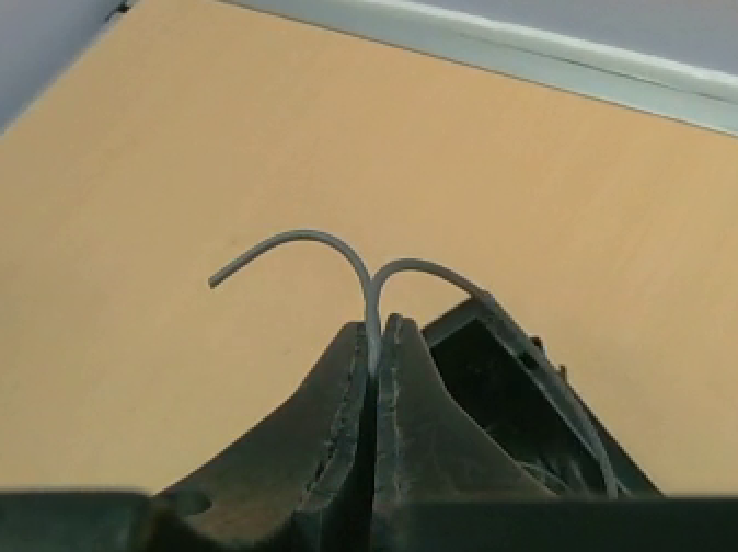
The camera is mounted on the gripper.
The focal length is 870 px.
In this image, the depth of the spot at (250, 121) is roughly 51.8 centimeters.
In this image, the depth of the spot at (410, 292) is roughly 41.6 centimeters.
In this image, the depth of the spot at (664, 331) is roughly 36.6 centimeters.
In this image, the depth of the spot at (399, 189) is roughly 45.3 centimeters.
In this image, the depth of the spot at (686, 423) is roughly 34.2 centimeters.
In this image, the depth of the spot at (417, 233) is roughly 43.4 centimeters.
